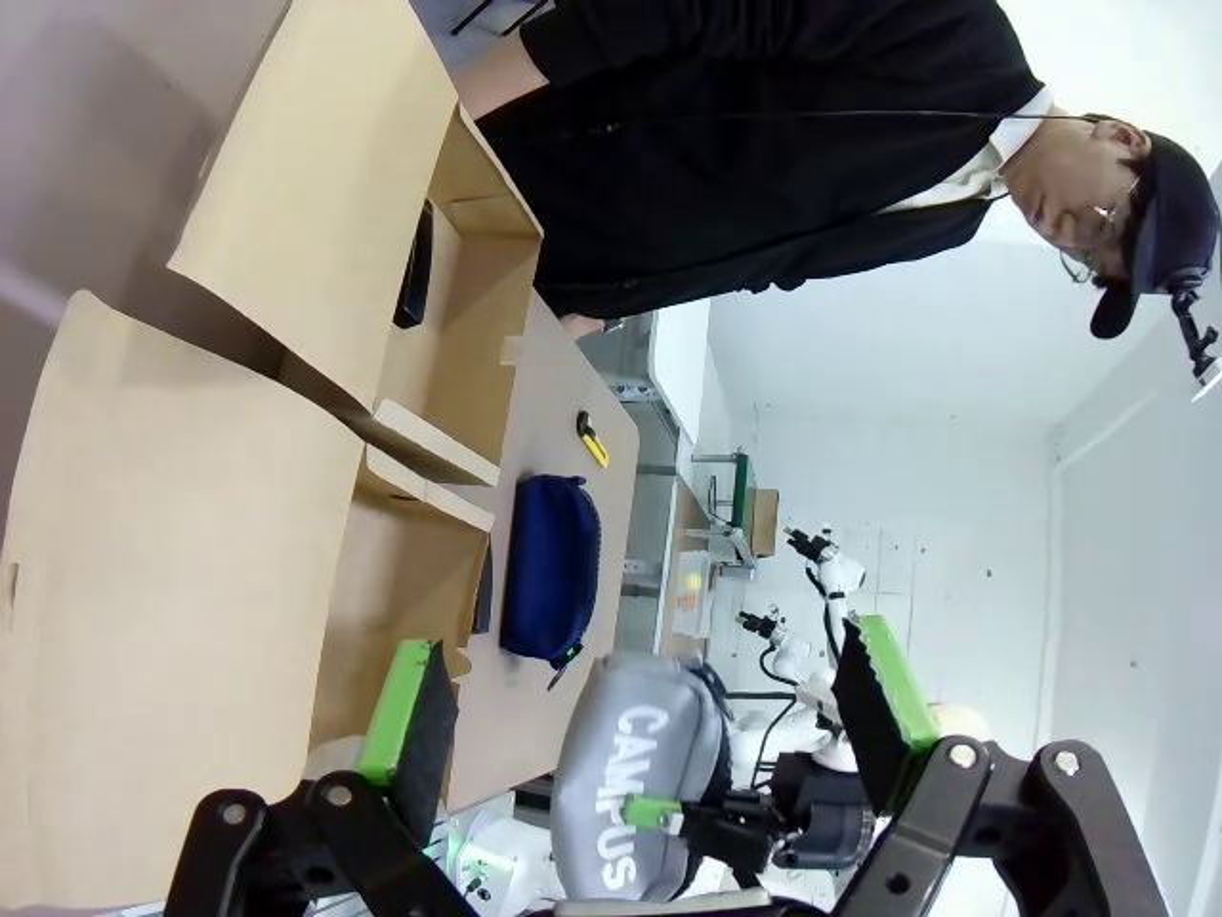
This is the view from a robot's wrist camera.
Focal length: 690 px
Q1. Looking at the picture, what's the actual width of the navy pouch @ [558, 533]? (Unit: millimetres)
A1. 109 mm.

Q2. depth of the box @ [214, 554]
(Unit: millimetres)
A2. 277 mm.

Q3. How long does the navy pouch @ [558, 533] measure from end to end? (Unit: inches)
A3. 8.4 in.

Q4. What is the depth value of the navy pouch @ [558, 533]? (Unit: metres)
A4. 0.825 m.

